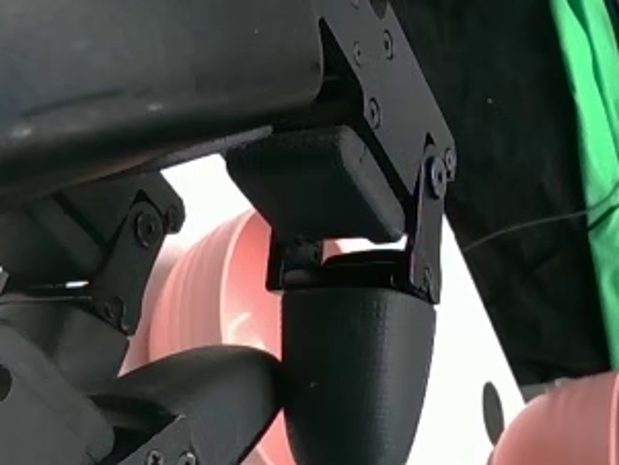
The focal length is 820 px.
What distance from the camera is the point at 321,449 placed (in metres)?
0.14

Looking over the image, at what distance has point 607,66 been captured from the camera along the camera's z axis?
1040 millimetres

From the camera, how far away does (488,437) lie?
0.68 metres

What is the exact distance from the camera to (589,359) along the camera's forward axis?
1.12 meters

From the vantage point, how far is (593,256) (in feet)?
3.35

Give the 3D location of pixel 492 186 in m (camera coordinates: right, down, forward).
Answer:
(0.222, -0.055, 0.993)

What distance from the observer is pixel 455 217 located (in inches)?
40.46

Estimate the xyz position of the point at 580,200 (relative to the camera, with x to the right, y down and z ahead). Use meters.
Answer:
(0.328, -0.038, 0.982)

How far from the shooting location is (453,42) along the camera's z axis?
90.5cm

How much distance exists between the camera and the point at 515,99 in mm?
927

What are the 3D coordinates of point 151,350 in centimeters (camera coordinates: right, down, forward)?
(-6.1, 4.6, 31.5)

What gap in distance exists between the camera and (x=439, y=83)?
3.064 feet
